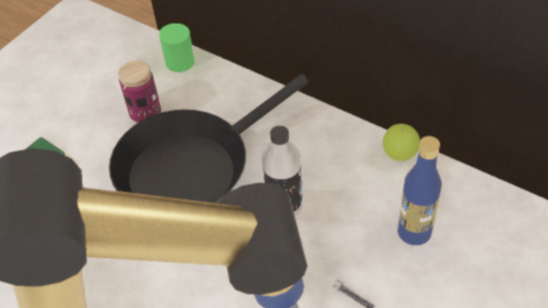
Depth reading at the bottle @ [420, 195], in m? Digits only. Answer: 1.16
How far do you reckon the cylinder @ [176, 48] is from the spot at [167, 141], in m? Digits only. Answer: 0.20
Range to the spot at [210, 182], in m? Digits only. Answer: 1.37
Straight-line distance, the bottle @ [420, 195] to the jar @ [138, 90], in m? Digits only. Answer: 0.56
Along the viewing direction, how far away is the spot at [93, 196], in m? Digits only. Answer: 0.77
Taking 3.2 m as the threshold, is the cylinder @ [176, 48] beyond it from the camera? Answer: no
